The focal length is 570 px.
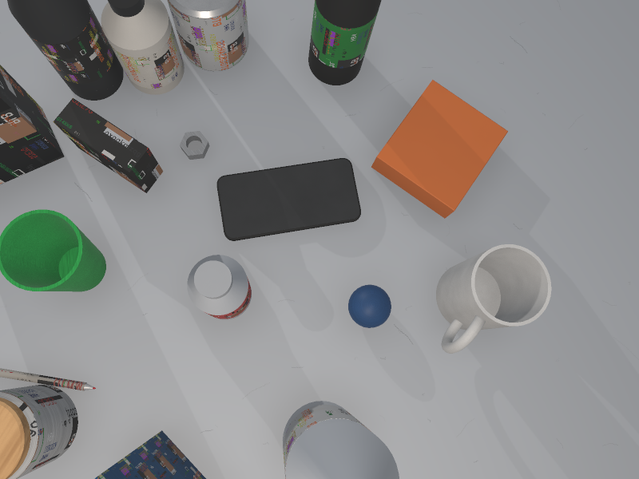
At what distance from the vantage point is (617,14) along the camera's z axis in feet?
2.232

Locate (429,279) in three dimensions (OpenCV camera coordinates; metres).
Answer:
(0.115, 0.042, 0.602)

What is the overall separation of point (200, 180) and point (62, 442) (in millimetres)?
279

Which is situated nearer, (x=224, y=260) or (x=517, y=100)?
(x=224, y=260)

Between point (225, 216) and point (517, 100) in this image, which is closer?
point (225, 216)

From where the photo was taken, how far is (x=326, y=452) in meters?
0.361

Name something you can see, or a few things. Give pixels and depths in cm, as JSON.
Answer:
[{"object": "box", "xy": [439, 149], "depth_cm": 59.2}, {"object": "phone", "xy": [287, 199], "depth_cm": 59.8}, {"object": "nut", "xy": [191, 138], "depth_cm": 60.3}, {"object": "ball", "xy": [369, 306], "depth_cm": 54.9}]

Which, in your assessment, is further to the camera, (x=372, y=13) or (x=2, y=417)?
(x=372, y=13)

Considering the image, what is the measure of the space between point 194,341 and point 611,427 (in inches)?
17.07

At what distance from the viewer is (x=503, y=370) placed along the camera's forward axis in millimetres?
590

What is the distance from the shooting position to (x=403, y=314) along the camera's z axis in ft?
1.945

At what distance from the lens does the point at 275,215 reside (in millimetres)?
594

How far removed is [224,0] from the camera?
20.64 inches

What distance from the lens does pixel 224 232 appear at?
587 millimetres

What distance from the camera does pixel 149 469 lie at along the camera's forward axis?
1.441 ft

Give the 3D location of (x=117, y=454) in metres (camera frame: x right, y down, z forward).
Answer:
(-0.193, 0.205, 0.546)

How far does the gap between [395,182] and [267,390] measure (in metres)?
0.254

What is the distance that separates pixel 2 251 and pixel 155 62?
0.224m
